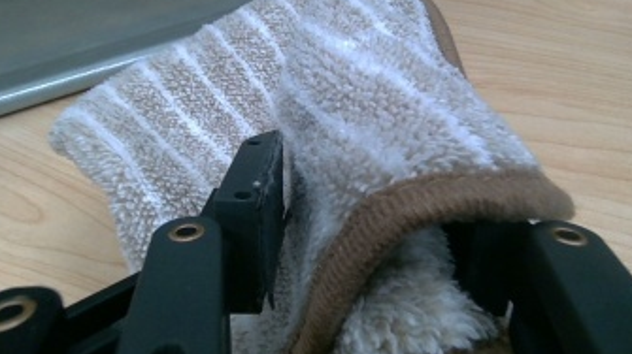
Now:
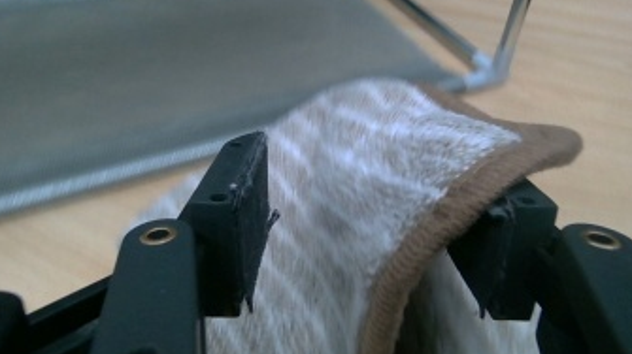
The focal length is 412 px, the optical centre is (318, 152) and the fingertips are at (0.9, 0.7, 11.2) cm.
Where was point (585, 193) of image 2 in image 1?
[592, 99]
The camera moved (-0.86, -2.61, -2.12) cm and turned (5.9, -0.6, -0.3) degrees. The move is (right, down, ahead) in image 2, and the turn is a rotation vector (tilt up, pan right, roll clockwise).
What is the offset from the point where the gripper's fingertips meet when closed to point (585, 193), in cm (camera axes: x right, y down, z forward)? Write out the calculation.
Match in image 1: (592, 99)
Lens distortion: small
Corrected for the turn = (592, 99) rotated by (-5.9, 0.6, 0.3) degrees = (596, 143)
Parallax in y = 143 − 193 = -50 px
Pixels from centre = 143 − 152 = -9 px
Depth = (focal length × move down − pixels from centre × move ahead) / parallax = (412 × (-2.61) − (-9) × (-2.12)) / (-50) = (-1075.32 − 19.08) / (-50) = -1094.4 / (-50) = 21.9 cm
Right of the camera ≈ 14.4 cm
Down from the camera ≈ 2.2 cm
Offset = (right, down, depth) − fingertips = (14.4, 2.2, 21.9) − (0.9, 0.7, 11.2) = (13.5, 1.5, 10.7) cm
Would the fingertips close on that exact spot? no
